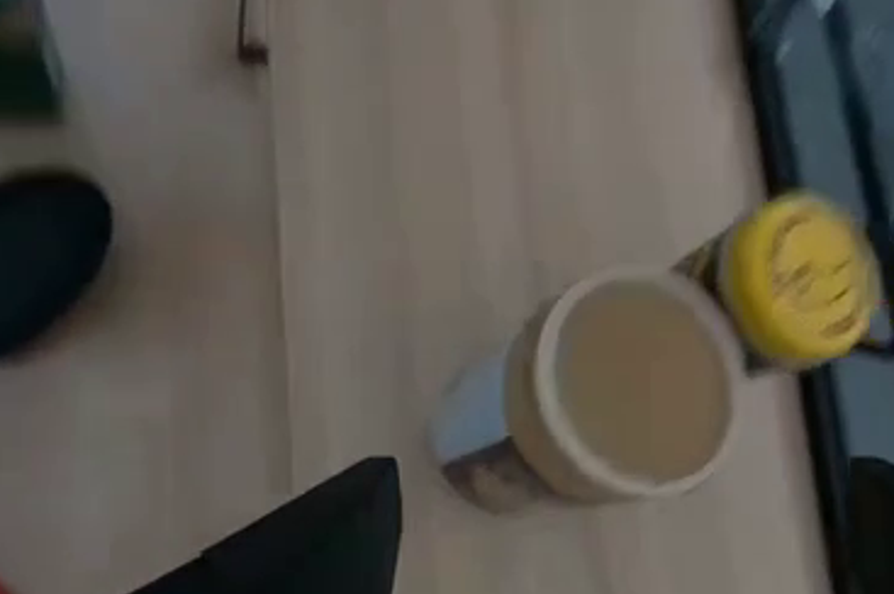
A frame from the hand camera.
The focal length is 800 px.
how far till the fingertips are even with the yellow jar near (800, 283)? Roughly 12.8 centimetres.
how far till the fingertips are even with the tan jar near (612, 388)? Roughly 8.8 centimetres.
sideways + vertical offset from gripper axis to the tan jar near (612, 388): Right by 0.6 centimetres / down by 2.3 centimetres.
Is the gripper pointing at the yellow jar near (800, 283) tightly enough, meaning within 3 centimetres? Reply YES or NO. NO.
